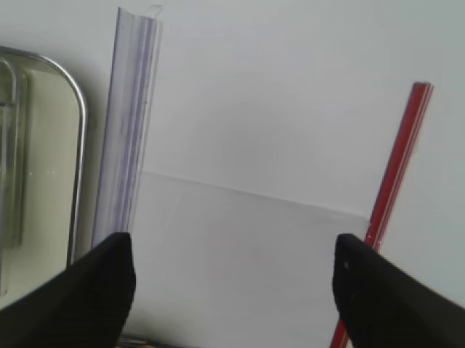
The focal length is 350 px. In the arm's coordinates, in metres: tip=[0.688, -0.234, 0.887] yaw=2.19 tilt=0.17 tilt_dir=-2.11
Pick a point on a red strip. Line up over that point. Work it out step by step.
Red strip: at (422, 90)
Where the gripper would land: (244, 176)
Error right in the image ≈ 0.105 m
Error up in the image ≈ 0.054 m
Image right, in the arm's axes = (cos(yaw), sin(yaw)) = (cos(2.19), sin(2.19)) = (-0.580, 0.814)
Image up, in the arm's axes = (-sin(yaw), cos(yaw)) = (-0.814, -0.580)
Move = error right × image right + error up × image up = 0.105 × (-0.580, 0.814) + 0.054 × (-0.814, -0.580) = (-0.105, 0.054) m
Goal = tip + move = (0.688, -0.234) + (-0.105, 0.054) = (0.583, -0.180) m
Distance to move = √((-0.105)² + 0.054²) = 0.118 m
Lined up before moving (within 0.02 m)? 0.118 ≥ 0.02, so no
